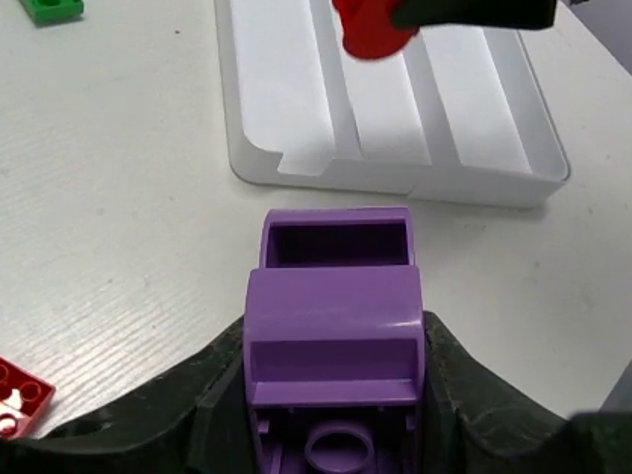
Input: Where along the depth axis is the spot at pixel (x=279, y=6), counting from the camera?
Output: 0.485m
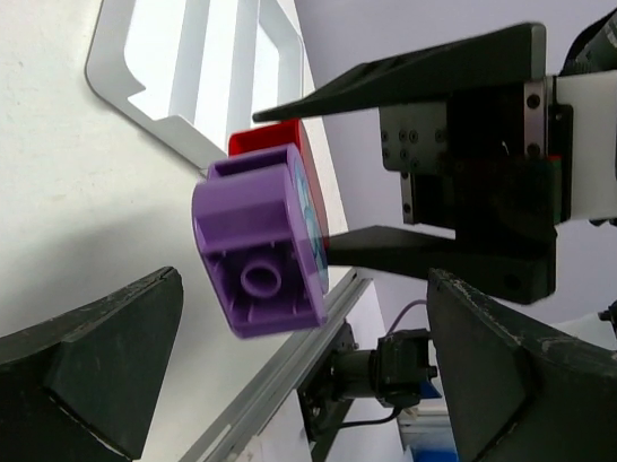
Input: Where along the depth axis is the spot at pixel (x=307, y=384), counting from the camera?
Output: 0.532m
